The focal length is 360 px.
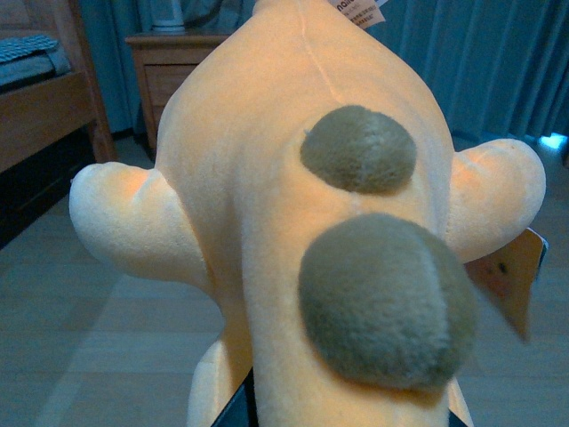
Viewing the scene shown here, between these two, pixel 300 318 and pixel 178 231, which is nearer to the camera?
pixel 300 318

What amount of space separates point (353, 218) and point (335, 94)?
0.040 m

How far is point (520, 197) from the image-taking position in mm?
130

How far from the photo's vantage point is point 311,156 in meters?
0.066

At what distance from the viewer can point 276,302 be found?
0.065 metres

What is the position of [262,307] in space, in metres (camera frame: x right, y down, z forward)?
(-0.004, 0.017, 0.068)

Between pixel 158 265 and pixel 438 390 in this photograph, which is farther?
pixel 158 265

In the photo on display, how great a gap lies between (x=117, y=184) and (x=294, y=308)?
9.4 cm

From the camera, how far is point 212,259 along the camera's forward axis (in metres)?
0.118

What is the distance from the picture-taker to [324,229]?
6.3cm

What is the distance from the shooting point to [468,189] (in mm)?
125

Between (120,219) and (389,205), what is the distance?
0.093m

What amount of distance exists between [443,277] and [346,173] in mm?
24

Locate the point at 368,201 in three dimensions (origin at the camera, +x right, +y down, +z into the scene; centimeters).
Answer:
(1.5, -0.3, 6.5)

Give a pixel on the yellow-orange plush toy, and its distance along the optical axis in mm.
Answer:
(311,222), 64 mm

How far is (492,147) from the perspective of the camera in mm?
141

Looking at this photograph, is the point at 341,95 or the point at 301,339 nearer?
the point at 301,339

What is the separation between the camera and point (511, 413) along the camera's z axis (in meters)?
0.623
